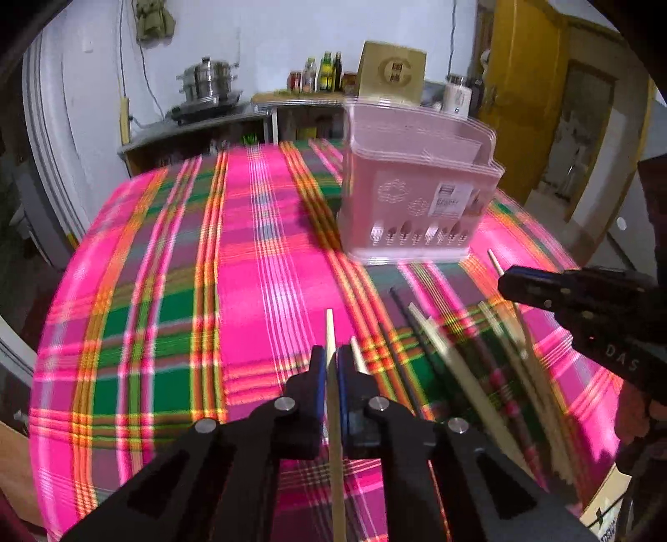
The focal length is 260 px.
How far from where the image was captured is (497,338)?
7.63 inches

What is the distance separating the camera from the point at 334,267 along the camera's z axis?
0.794ft

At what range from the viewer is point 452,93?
2.922 feet

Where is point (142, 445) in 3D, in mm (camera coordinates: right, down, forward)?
(-135, 115, 121)

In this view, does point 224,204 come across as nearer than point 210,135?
Yes

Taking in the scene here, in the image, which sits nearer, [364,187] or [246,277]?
[364,187]

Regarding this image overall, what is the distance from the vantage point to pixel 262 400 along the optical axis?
0.158 m

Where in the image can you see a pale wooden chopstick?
(336, 438)

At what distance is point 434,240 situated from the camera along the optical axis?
9.51 inches

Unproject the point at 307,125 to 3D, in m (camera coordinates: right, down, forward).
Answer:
(-0.121, -0.887, 1.213)

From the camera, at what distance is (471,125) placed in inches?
8.26

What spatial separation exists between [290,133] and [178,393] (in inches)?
55.67

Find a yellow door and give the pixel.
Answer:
[521, 84]

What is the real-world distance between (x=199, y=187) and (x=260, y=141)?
811 mm

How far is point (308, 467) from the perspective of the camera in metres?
0.130

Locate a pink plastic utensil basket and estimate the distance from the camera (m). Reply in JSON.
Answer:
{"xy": [417, 184], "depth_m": 0.190}

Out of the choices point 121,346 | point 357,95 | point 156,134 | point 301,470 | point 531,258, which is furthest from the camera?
point 357,95

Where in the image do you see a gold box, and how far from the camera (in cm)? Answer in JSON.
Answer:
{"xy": [392, 75], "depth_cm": 81.0}

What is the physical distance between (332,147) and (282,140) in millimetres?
959

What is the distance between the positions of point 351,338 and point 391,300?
54mm

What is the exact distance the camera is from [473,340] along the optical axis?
0.193 m

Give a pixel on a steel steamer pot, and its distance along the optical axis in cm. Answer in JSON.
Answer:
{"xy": [209, 84], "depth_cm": 78.7}
